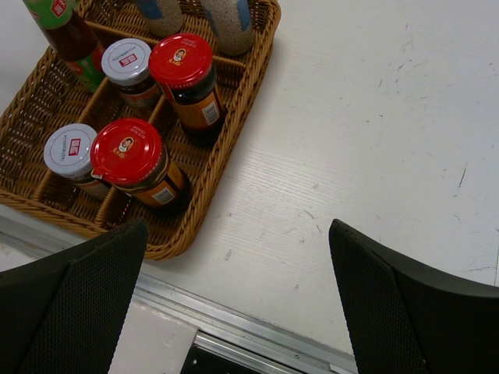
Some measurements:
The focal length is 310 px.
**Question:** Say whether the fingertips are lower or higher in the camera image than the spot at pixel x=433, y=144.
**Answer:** Lower.

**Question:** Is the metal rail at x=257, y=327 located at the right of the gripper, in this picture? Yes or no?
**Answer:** Yes.

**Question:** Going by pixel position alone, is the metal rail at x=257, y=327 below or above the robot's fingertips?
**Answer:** Below.

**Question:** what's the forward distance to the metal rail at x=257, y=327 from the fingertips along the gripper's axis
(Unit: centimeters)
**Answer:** 2 centimeters.

